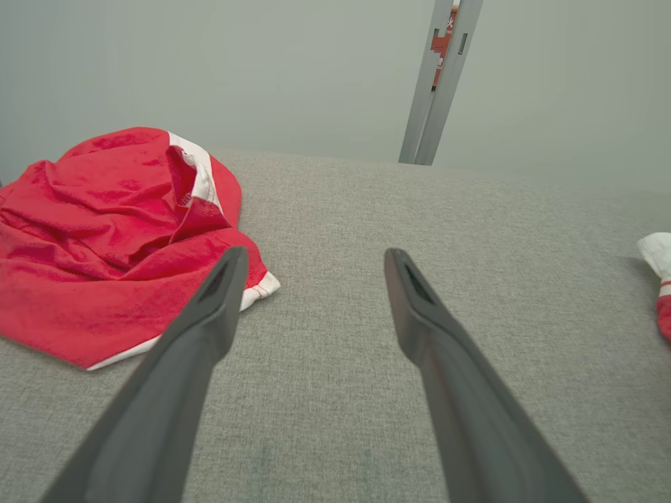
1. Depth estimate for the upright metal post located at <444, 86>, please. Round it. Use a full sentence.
The upright metal post located at <444, 86> appears at a camera distance of 66 cm.
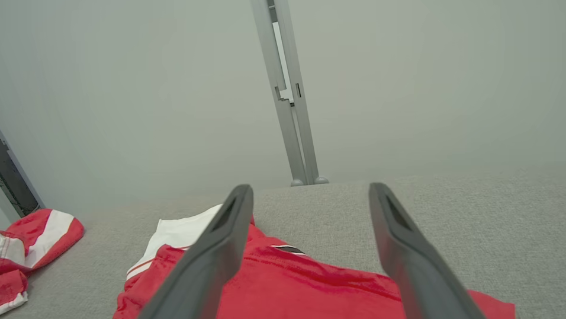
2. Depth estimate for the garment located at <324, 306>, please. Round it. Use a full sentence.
The garment located at <324, 306> appears at a camera distance of 23 cm.
